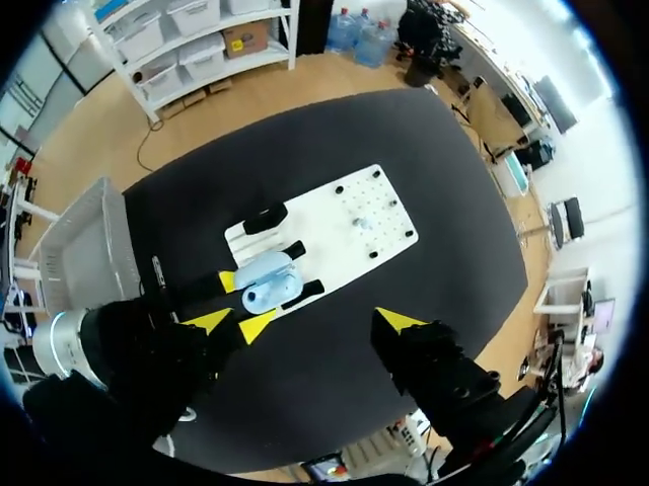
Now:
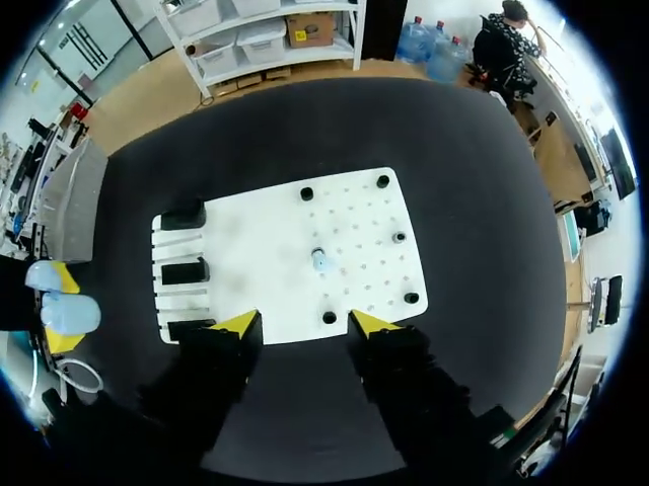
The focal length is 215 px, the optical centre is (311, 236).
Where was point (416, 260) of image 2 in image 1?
[405, 213]
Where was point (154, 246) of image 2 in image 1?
[234, 252]
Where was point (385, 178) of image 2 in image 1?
[377, 172]
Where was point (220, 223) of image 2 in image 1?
[289, 220]
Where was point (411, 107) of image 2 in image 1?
[376, 119]
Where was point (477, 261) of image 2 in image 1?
[437, 206]
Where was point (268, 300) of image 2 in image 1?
[338, 256]
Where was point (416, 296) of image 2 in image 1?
[411, 232]
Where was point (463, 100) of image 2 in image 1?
[408, 102]
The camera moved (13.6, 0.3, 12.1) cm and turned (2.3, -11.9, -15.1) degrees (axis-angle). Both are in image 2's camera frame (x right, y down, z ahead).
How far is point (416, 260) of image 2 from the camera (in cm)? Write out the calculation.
Same point in image 1: (405, 213)
Lens distortion: too large to triangulate
Depth by eye ≈ 19.5 cm
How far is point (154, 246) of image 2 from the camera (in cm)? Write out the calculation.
Same point in image 1: (234, 252)
Lens distortion: too large to triangulate
Depth by eye ≈ 21.3 cm
